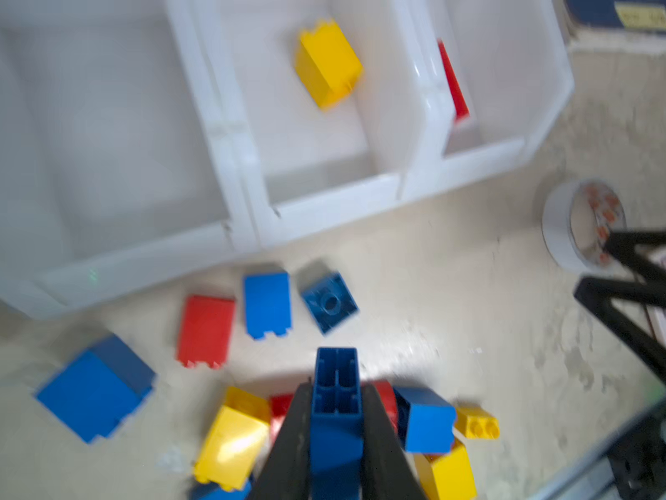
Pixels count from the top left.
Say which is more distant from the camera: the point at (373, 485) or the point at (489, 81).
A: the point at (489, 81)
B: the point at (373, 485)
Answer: A: the point at (489, 81)
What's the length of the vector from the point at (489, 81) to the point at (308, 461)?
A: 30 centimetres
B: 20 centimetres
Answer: A: 30 centimetres
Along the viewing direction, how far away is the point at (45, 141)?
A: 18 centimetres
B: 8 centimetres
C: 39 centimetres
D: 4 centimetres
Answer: A: 18 centimetres
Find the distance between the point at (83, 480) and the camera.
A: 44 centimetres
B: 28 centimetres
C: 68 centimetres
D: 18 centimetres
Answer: D: 18 centimetres
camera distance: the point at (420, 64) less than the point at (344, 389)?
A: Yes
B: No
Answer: B: No
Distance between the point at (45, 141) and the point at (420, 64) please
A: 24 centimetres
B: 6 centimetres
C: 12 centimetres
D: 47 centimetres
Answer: A: 24 centimetres
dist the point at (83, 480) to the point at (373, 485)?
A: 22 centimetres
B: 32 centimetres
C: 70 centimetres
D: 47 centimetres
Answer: A: 22 centimetres
